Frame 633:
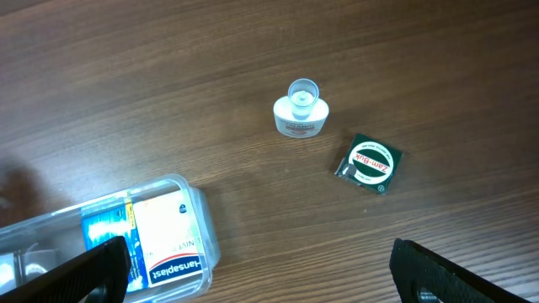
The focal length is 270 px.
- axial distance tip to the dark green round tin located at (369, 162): 25 cm
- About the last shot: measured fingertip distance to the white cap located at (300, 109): 21 cm
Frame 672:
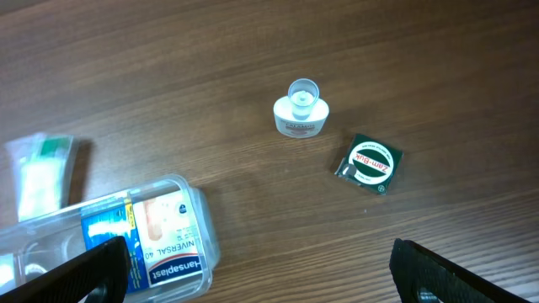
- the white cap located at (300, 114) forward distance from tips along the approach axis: 21 cm
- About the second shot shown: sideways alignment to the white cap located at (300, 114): right: 3 cm
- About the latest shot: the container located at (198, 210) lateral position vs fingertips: left: 9 cm
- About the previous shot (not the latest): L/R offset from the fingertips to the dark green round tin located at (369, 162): right: 13 cm
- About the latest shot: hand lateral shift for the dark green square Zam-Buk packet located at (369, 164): right: 13 cm
